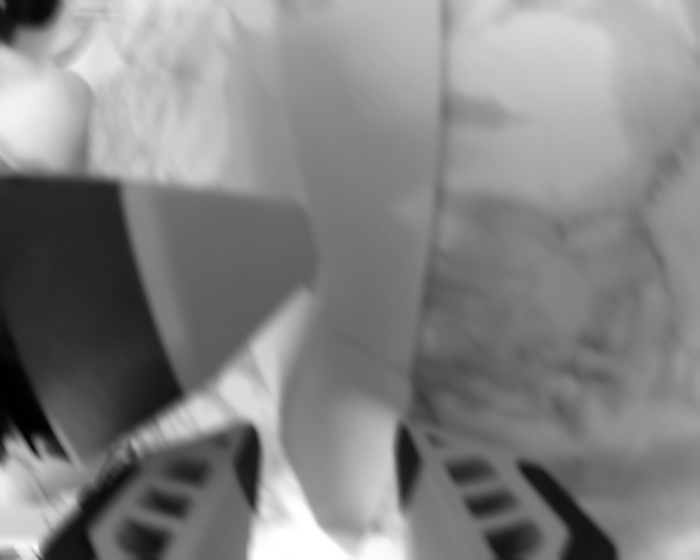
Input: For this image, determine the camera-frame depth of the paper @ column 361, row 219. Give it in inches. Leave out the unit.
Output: 3.8
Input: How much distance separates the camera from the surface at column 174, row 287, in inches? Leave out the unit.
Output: 1.9
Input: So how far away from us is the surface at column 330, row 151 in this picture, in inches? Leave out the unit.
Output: 4.0
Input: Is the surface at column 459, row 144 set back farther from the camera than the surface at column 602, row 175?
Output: yes
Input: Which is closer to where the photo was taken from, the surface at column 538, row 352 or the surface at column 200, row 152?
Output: surface at column 538, row 352
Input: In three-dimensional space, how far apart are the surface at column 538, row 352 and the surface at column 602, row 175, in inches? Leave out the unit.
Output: 1.5
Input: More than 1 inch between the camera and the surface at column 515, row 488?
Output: yes
